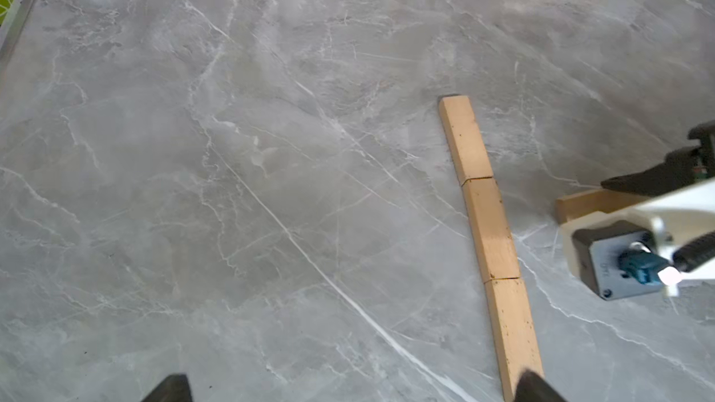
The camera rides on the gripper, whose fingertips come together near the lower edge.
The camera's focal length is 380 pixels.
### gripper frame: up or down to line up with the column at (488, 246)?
down

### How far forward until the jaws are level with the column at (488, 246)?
175 mm

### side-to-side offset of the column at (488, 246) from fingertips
right: 104 mm

